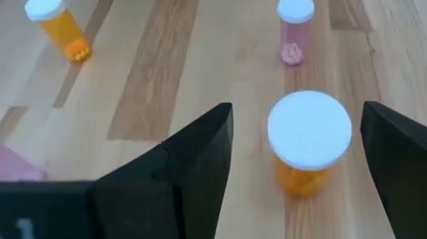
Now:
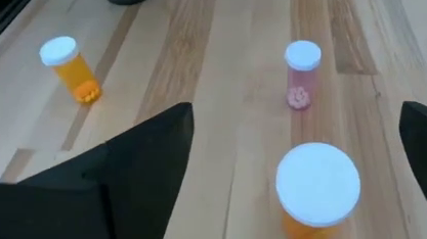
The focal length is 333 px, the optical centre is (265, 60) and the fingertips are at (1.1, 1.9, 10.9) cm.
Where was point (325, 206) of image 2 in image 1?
[316, 150]
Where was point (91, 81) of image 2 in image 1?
[81, 40]
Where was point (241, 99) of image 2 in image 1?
[234, 57]
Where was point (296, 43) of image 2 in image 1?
out of view
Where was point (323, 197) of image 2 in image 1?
[314, 142]
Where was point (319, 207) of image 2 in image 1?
[311, 152]
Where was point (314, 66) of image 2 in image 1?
[308, 19]
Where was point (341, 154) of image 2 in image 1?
[333, 102]
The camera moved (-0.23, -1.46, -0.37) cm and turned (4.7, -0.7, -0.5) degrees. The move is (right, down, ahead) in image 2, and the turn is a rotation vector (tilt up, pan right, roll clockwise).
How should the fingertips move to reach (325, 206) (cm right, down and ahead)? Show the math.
Same point in image 1: (316, 150)
Lens distortion: small, but the point shifts too little to triangulate reliably
Depth ≈ 16.9 cm
Right of the camera = (x - centre x) * depth / focal length = (325 - 265) * 16.9 / 333 = 3.0 cm
Down from the camera = (y - centre y) * depth / focal length = (206 - 60) * 16.9 / 333 = 7.4 cm
Offset = (right, down, depth) - fingertips = (3.0, 7.4, 16.9) - (1.1, 1.9, 10.9) = (1.9, 5.5, 6.0) cm
Would closing now pinch that exact spot? no
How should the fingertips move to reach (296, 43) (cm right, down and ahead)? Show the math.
Same point in image 1: out of view, so can't triangulate
Depth ≈ 26.0 cm
Right of the camera = (x - centre x) * depth / focal length = (296 - 265) * 26.0 / 333 = 2.4 cm
Down from the camera = (y - centre y) * depth / focal length = (43 - 60) * 26.0 / 333 = -1.3 cm
Offset = (right, down, depth) - fingertips = (2.4, -1.3, 26.0) - (1.1, 1.9, 10.9) = (1.3, -3.2, 15.1) cm
Would closing now pinch that exact spot? no
